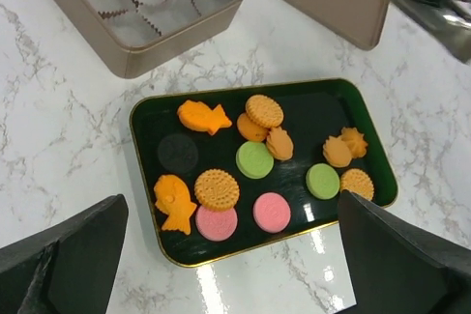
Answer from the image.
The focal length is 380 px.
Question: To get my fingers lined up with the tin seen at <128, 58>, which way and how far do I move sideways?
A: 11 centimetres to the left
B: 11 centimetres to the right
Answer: A

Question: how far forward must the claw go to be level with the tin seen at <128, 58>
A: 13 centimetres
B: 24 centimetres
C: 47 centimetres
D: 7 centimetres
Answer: B

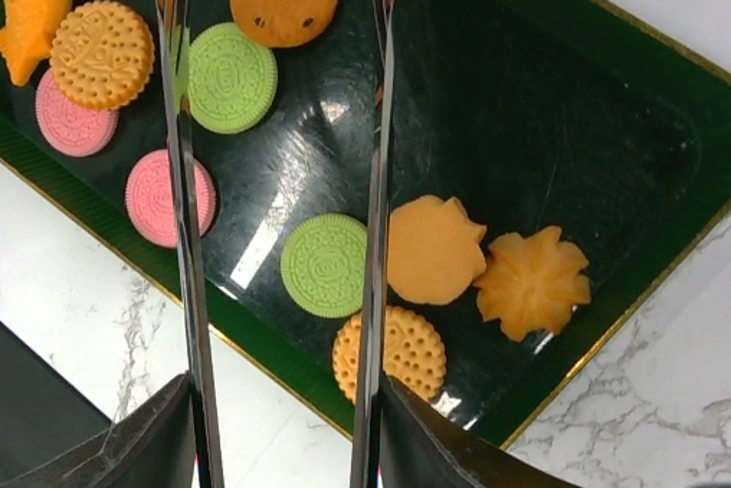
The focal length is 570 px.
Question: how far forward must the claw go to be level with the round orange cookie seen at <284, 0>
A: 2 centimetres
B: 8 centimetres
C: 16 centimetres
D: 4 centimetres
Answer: C

